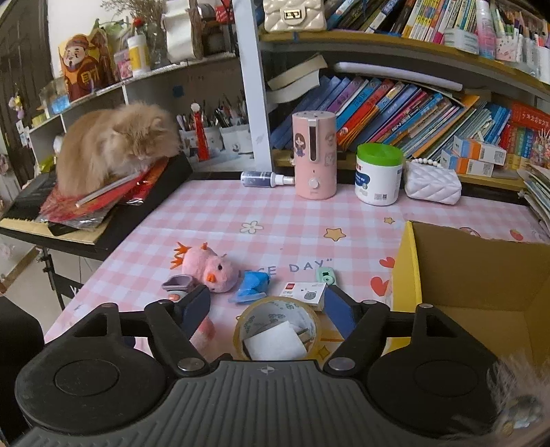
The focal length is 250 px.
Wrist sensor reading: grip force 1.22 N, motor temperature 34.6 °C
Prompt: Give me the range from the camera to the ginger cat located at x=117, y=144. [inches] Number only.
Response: 19

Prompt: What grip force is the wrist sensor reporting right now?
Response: 1.22 N

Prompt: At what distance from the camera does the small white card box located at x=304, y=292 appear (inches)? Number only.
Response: 11

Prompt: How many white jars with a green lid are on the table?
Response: There is one white jar with a green lid.

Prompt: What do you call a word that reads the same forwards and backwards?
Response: A palindrome

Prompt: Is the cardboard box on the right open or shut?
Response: It's open.

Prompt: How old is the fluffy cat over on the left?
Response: I can't tell the cat's age from a photo.

